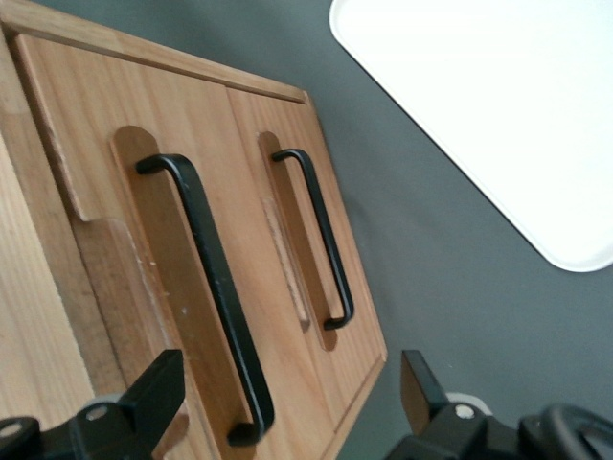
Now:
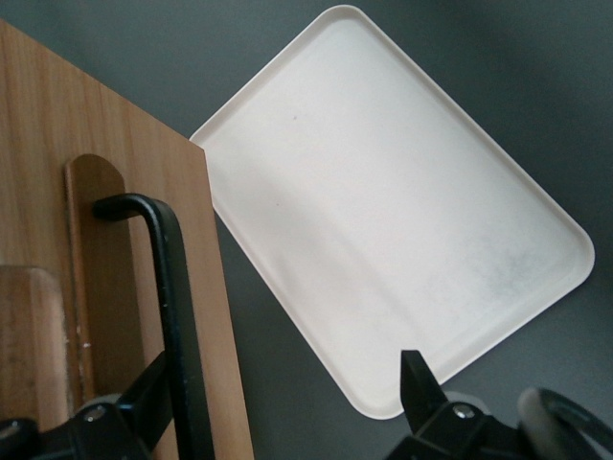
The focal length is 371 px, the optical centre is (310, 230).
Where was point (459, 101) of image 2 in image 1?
out of view
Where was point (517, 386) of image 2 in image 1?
out of view
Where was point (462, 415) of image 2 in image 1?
on the gripper
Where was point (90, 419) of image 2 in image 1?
on the gripper
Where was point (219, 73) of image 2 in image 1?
out of view
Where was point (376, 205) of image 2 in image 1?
[579, 36]
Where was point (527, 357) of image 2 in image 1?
out of view
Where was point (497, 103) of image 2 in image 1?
out of view
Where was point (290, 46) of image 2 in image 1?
out of view
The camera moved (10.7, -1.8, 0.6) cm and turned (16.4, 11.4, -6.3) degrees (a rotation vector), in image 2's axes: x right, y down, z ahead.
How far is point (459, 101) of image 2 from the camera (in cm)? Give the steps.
Same point in image 1: out of view, so can't triangulate
Estimated depth ≈ 37.5 cm
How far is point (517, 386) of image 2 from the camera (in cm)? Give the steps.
Same point in image 1: out of view, so can't triangulate
Estimated depth ≈ 33.7 cm
